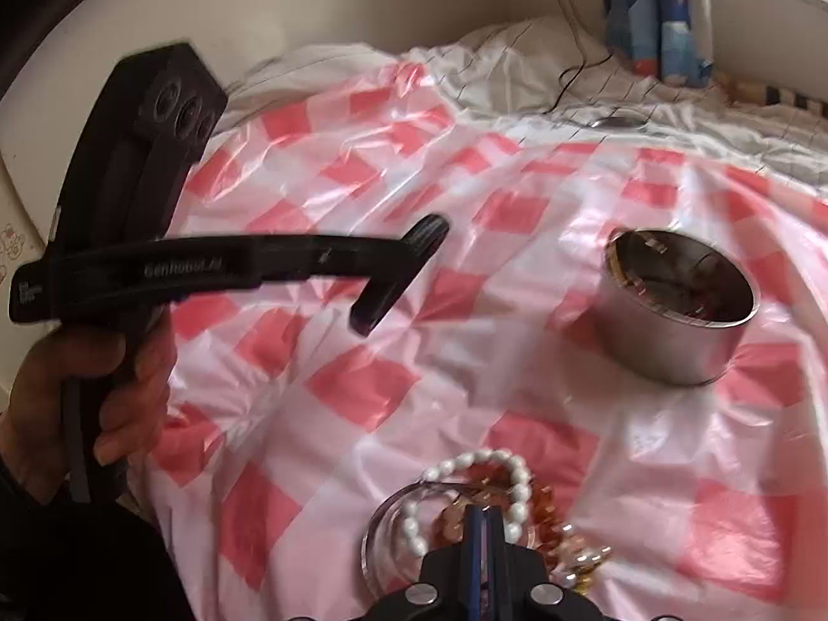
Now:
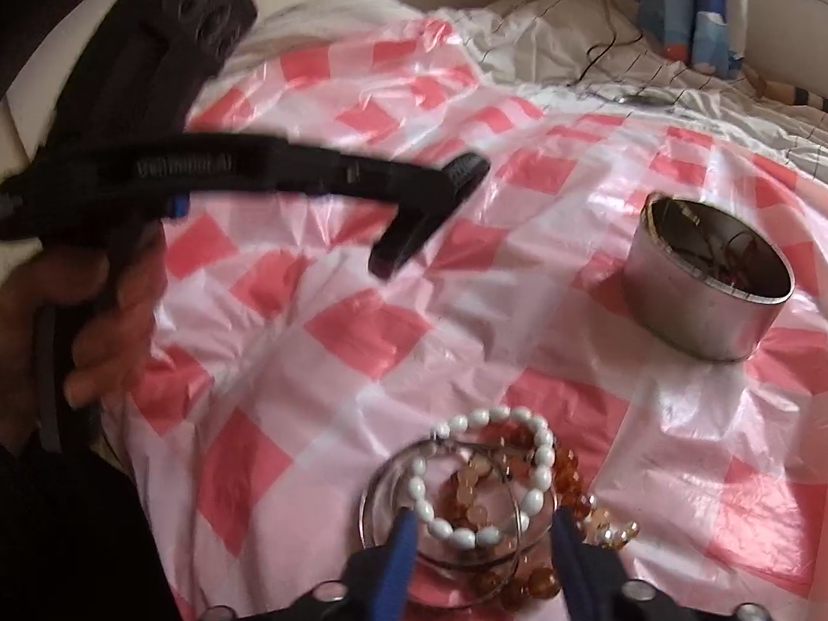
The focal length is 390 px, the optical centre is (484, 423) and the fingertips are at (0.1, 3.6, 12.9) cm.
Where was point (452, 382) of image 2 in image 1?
[439, 429]
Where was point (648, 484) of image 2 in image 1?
[619, 510]
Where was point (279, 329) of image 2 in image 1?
[283, 386]
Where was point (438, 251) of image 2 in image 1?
[423, 302]
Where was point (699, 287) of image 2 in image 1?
[659, 320]
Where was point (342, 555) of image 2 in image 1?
[349, 588]
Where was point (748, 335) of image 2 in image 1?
[716, 357]
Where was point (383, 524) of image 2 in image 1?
[384, 559]
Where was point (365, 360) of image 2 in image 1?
[360, 413]
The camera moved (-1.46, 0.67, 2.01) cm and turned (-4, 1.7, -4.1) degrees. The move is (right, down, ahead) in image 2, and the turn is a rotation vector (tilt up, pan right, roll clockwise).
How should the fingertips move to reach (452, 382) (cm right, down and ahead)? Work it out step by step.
In image 1: (439, 429)
Lens distortion: small
Without the rotation = (439, 429) rotated by (4, -1.7, 4.1) degrees = (428, 398)
Shift in x = 428 - 452 = -24 px
Pixels from centre = 428 - 484 = -56 px
Depth = (focal length * move right - pixels from centre * move ahead) / shift = (390 * (-1.46) - (-56) * 2.01) / (-24) = (-569.4 - (-112.56)) / (-24) = -456.84 / (-24) = 19.0 cm
Right of the camera = (x - centre x) * depth / focal length = (452 - 484) * 19.0 / 390 = -1.6 cm
Down from the camera = (y - centre y) * depth / focal length = (382 - 423) * 19.0 / 390 = -2.0 cm
Offset = (right, down, depth) - fingertips = (-1.6, -2.0, 19.0) - (0.1, 3.6, 12.9) = (-1.7, -5.6, 6.1) cm
Is that point where the fingertips would close? no
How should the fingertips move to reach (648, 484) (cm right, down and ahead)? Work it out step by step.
In image 1: (619, 510)
Lens distortion: small
Without the rotation = (619, 510) rotated by (4, -1.7, 4.1) degrees = (599, 490)
Shift in x = 599 - 648 = -49 px
Pixels from centre = 599 - 484 = 115 px
Depth = (focal length * move right - pixels from centre * move ahead) / shift = (390 * (-1.46) - 115 * 2.01) / (-49) = (-569.4 - 231.15) / (-49) = -800.55 / (-49) = 16.3 cm
Right of the camera ~ 7.4 cm
Down from the camera ~ 2.7 cm
Offset = (right, down, depth) - fingertips = (7.4, 2.7, 16.3) - (0.1, 3.6, 12.9) = (7.3, -0.9, 3.4) cm
Is that point where the fingertips would close? no
